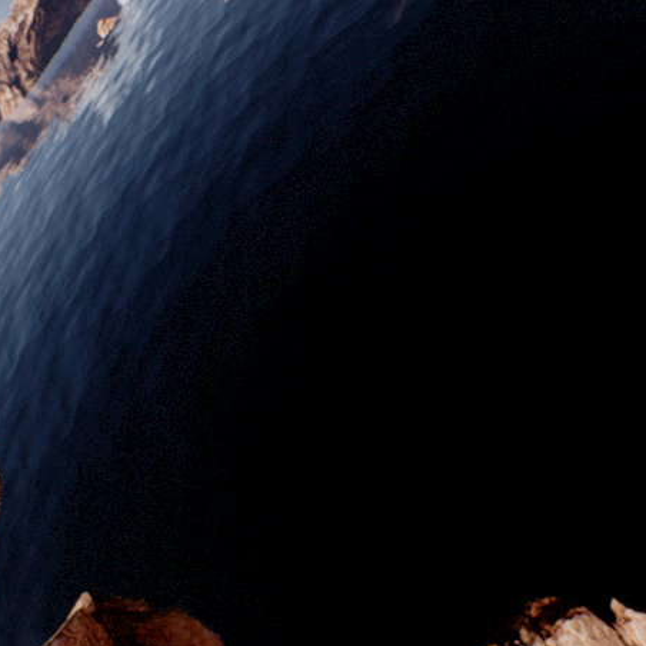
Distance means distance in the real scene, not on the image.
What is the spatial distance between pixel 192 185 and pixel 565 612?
48338 mm

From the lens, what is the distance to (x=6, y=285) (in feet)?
238

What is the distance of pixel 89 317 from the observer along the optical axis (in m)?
51.9

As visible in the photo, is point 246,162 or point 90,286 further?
point 90,286

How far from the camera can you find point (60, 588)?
3672cm

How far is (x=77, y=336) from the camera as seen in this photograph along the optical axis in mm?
51606

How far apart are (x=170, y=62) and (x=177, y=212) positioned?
3941 centimetres

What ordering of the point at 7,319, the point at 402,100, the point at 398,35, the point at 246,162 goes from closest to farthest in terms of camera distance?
the point at 402,100
the point at 398,35
the point at 246,162
the point at 7,319

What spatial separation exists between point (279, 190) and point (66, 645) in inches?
1367

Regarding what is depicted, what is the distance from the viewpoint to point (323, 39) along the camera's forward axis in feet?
155

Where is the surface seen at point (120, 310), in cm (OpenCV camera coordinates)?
(-2195, -165, 4852)

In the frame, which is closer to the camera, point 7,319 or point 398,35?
point 398,35

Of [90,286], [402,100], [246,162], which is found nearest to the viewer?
[402,100]

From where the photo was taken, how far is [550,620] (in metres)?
19.0

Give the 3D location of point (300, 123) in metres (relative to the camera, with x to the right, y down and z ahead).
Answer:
(-2.27, -19.90, 43.38)

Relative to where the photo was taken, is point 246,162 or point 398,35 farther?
point 246,162

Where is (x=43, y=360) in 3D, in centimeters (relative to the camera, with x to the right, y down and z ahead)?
(-3369, 417, 5411)

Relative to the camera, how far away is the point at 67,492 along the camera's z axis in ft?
135

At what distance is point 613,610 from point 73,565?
3649cm

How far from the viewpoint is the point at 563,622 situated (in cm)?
1846

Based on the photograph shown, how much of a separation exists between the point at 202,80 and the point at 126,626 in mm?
62292

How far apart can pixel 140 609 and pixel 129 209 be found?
147ft

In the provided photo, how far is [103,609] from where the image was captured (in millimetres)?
30159
